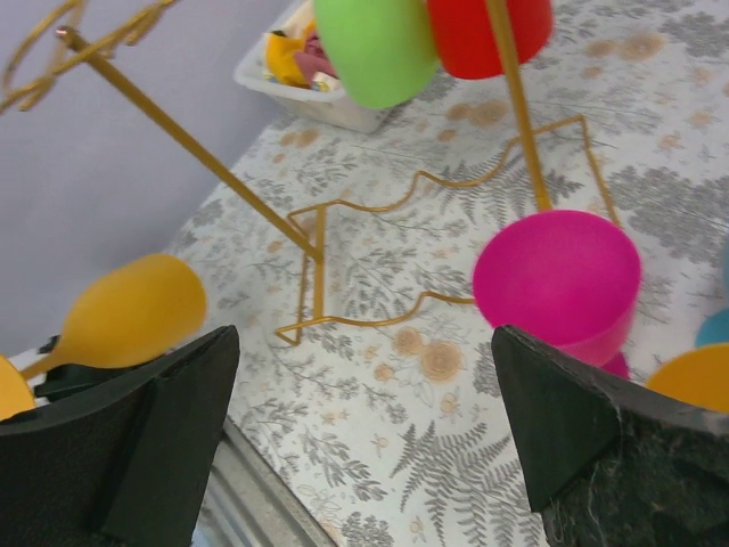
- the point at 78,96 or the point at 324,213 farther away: the point at 78,96
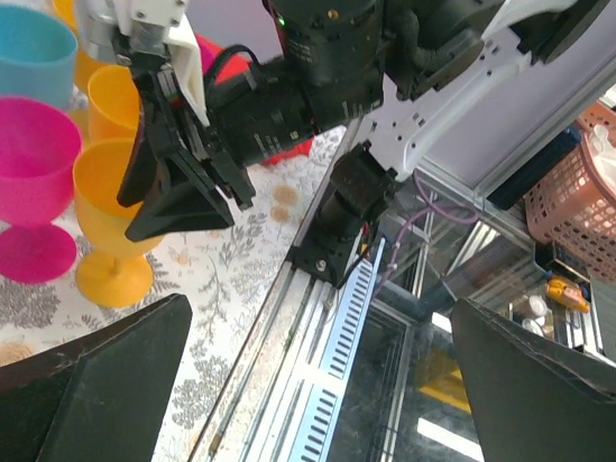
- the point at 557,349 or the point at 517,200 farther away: the point at 517,200
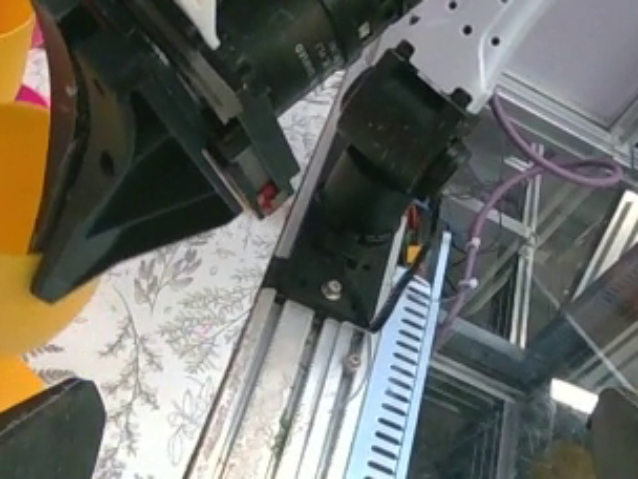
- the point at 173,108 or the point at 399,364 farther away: the point at 399,364
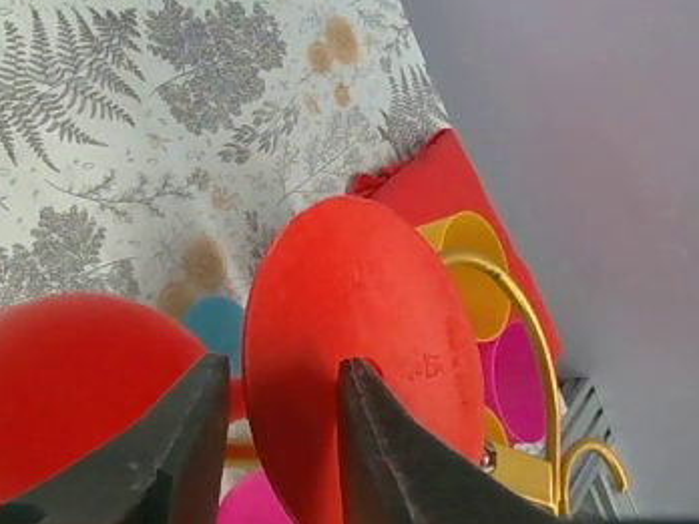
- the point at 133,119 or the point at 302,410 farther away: the point at 133,119
